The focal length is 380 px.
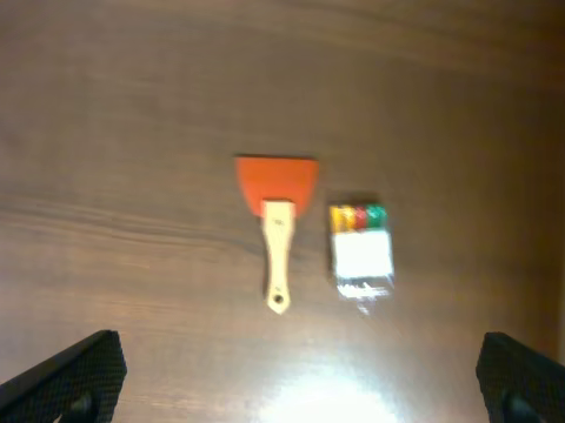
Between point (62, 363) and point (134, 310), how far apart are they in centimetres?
38.6

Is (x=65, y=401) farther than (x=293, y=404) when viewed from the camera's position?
No

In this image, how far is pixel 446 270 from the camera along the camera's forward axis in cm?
49.3

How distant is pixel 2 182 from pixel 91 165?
0.09m

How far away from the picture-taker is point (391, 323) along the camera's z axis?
0.48m

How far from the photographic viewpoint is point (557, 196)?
0.53 m

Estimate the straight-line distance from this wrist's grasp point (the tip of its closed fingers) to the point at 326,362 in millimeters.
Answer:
400

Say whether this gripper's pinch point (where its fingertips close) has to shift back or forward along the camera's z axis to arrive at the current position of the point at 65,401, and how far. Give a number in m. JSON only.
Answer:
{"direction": "back", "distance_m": 0.020}

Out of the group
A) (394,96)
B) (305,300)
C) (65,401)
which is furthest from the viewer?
(394,96)

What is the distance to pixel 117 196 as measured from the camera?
43.5 cm

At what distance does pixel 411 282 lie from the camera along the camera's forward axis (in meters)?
0.48

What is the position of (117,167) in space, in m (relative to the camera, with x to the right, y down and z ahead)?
(-0.186, -0.050, 0.437)

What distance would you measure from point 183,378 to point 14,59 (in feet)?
1.32

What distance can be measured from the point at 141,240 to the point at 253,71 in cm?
24.1

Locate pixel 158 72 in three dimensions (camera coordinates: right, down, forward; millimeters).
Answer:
(-145, -163, 449)

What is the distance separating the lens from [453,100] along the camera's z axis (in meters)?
0.51

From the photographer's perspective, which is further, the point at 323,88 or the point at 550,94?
the point at 550,94

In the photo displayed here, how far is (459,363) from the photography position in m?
0.49

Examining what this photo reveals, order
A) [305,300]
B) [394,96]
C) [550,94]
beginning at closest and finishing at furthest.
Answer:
1. [305,300]
2. [394,96]
3. [550,94]

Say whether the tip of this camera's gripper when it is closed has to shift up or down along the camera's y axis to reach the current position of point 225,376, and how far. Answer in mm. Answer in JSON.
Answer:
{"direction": "down", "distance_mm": 157}

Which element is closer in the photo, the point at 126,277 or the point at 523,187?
the point at 126,277

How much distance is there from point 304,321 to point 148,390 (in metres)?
0.19

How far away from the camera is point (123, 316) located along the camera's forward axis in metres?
0.43

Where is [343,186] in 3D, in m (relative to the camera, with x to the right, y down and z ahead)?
(0.076, -0.032, 0.477)

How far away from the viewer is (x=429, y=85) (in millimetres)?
503

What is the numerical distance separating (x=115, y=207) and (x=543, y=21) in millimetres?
638

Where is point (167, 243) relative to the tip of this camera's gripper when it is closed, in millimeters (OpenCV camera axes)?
(-134, 2, 346)
